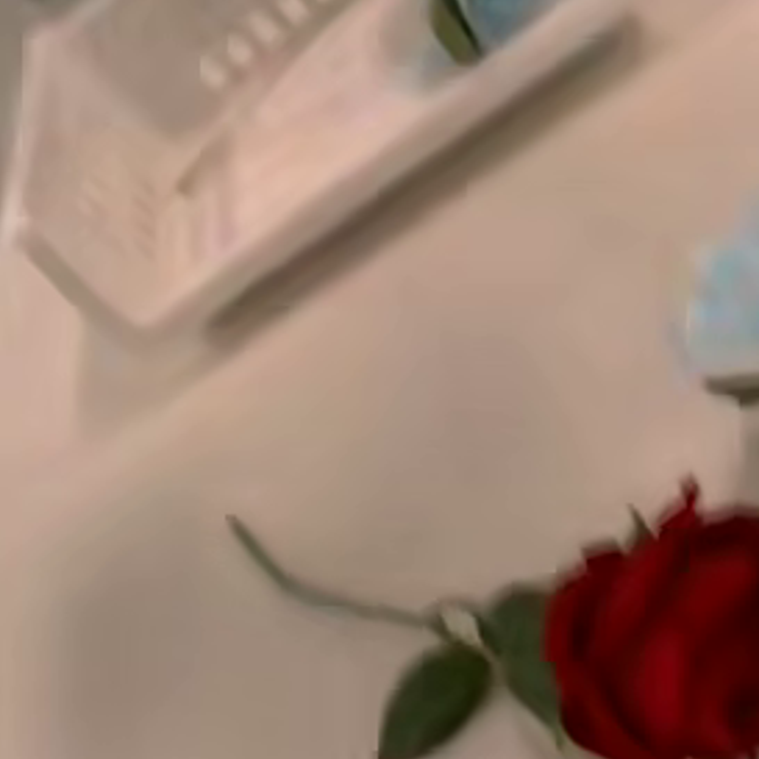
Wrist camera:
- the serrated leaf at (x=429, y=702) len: 56 millimetres
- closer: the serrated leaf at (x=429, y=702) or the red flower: The red flower
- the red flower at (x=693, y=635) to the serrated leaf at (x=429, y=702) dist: 142 millimetres
